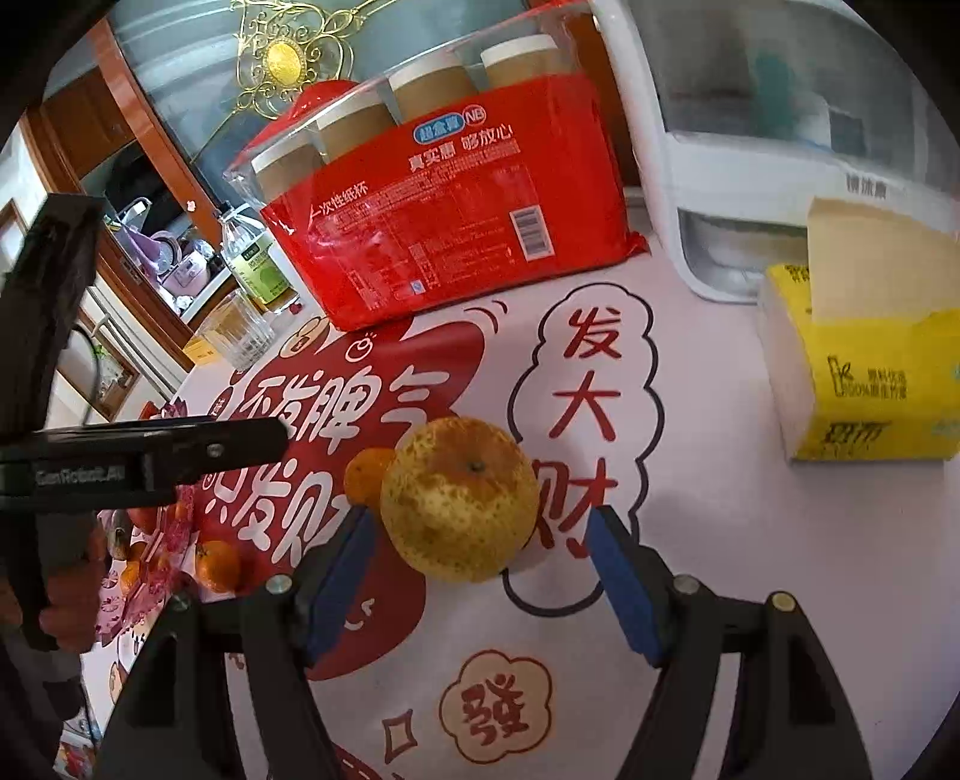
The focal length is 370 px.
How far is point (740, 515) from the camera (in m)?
0.13
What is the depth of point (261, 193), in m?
0.23
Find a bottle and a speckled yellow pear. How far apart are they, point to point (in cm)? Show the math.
Bottle: pixel (248, 242), depth ≈ 41.1 cm
Speckled yellow pear: pixel (458, 497), depth ≈ 12.5 cm
Offset across the image ≈ 43.2 cm
Depth offset = 41.1 - 12.5 = 28.6 cm
Straight-line distance = sqrt(offset across the image^2 + depth offset^2) = sqrt(43.2^2 + 28.6^2) = 51.8 cm
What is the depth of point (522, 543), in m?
0.14
